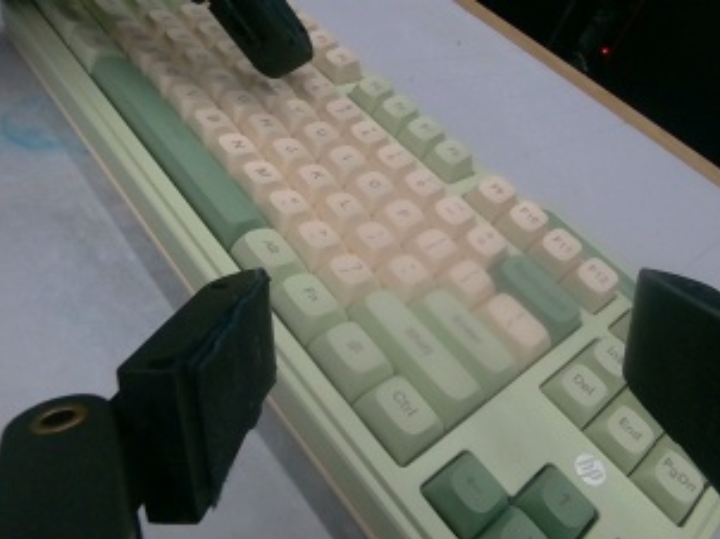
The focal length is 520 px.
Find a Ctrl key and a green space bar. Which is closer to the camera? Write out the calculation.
Ctrl key: pixel (396, 413), depth ≈ 14.8 cm
Green space bar: pixel (210, 191), depth ≈ 18.5 cm
Depths: 14.8 < 18.5
Answer: Ctrl key
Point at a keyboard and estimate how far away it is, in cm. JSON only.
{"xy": [497, 459], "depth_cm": 15.3}
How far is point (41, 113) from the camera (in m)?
0.227
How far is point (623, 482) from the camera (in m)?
0.158
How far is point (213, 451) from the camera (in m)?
0.071
